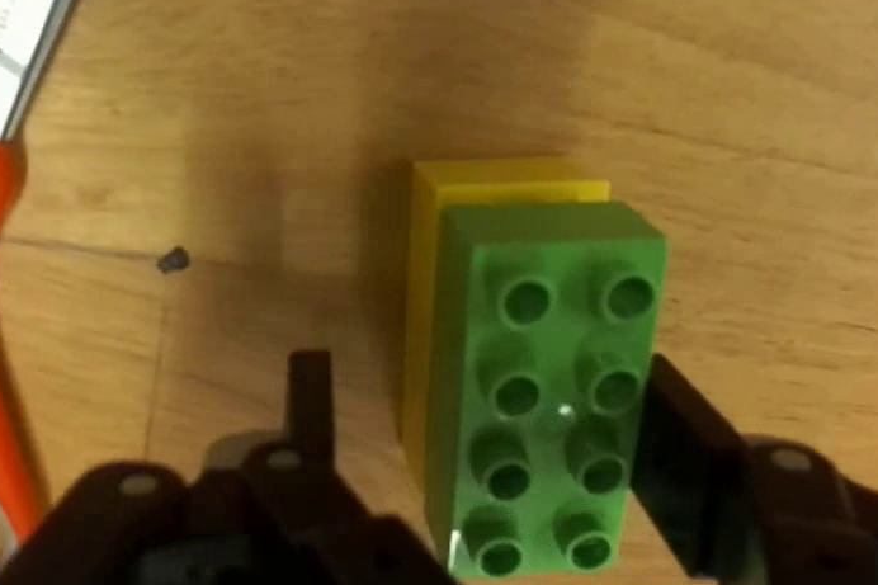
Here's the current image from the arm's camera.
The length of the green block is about 6 centimetres.
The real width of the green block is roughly 3 centimetres.
